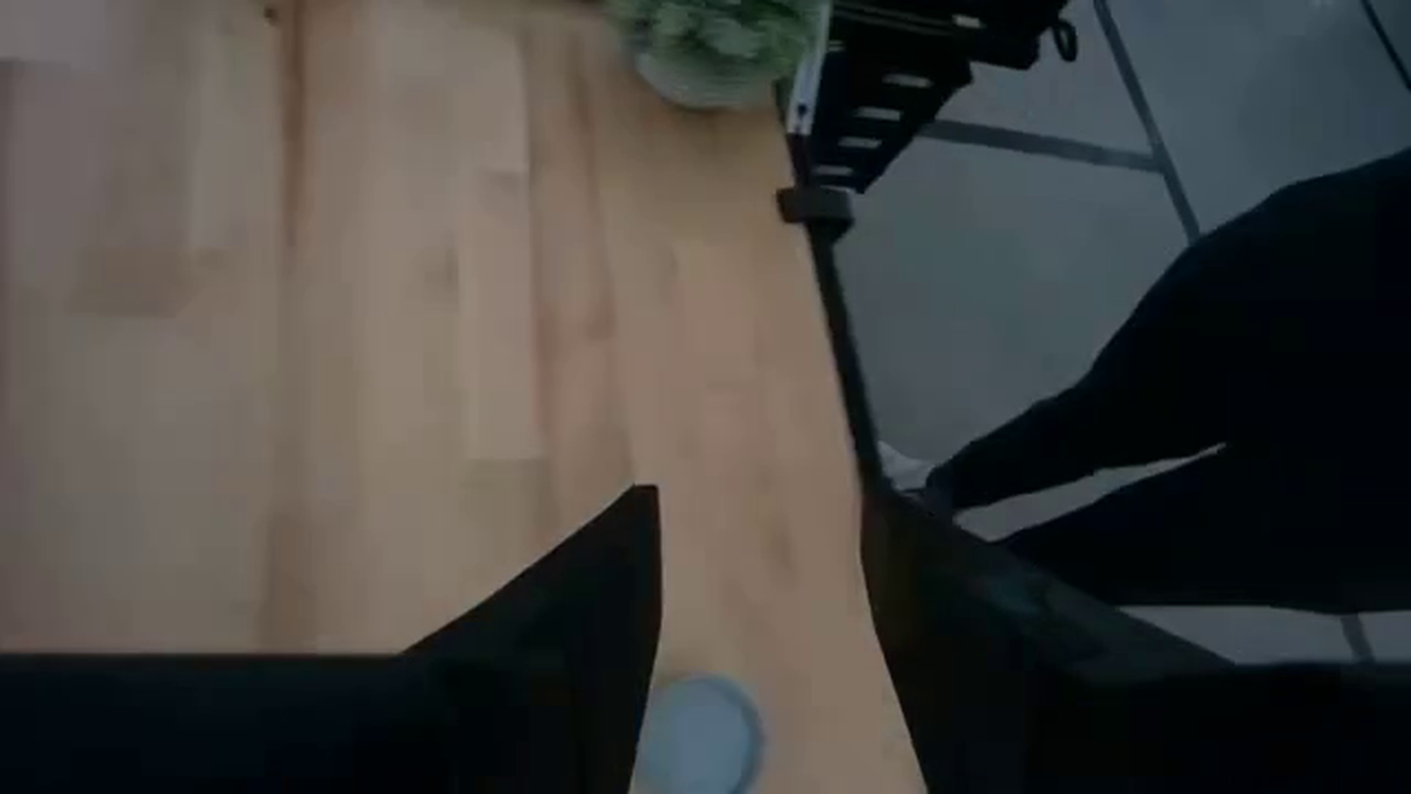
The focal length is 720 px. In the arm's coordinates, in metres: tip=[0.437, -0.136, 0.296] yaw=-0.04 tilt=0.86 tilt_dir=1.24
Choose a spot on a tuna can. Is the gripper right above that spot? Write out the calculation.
Tuna can: at (702, 728)
Where the gripper would land: (547, 691)
Offset right in the image ≈ 0.077 m
Offset up in the image ≈ -0.017 m
Image right, in the arm's axes = (cos(yaw), sin(yaw)) = (cos(-0.04), sin(-0.04)) = (0.999, -0.040)
Image up, in the arm's axes = (-sin(yaw), cos(yaw)) = (0.040, 0.999)
Move = offset right × image right + offset up × image up = 0.077 × (0.999, -0.040) + (-0.017) × (0.040, 0.999) = (0.076, -0.020) m
New position = tip + move = (0.437, -0.136) + (0.076, -0.020) = (0.513, -0.156) m
Distance to move = √(0.076² + (-0.020)²) = 0.079 m
Lined up (within 0.02 m)? 0.079 ≥ 0.02, so no
